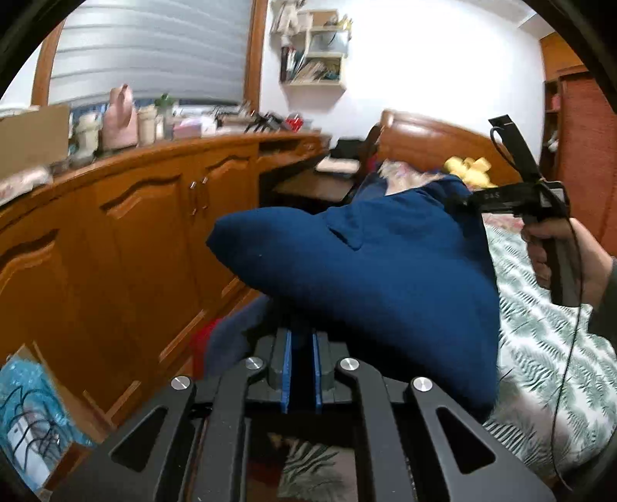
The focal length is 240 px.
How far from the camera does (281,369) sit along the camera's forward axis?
0.078m

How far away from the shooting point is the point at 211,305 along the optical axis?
38.05 inches

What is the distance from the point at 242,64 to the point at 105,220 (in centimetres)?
142.3

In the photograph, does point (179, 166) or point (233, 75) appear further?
point (233, 75)

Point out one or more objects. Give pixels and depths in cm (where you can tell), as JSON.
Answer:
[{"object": "wooden headboard", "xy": [432, 139], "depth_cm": 157.5}, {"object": "blue bag", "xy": [27, 409]}, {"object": "folded dark blue garment", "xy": [366, 270]}]

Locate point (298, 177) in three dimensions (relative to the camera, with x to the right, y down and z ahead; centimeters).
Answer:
(-2.6, -53.1, 147.8)

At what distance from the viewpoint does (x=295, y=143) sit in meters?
1.347

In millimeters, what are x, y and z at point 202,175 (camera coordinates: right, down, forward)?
(-330, -279, 707)

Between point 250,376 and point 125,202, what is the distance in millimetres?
620

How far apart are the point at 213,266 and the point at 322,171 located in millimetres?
1050

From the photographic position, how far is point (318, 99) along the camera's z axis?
1.812 m

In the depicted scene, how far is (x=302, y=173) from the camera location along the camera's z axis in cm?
154.1

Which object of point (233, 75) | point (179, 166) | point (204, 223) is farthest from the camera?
point (233, 75)

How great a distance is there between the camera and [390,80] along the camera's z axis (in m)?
1.520

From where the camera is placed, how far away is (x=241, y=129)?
1256 millimetres

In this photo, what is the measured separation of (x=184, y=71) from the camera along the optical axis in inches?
32.62

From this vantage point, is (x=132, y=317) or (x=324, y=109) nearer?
(x=132, y=317)

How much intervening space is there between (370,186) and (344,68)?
1.247m
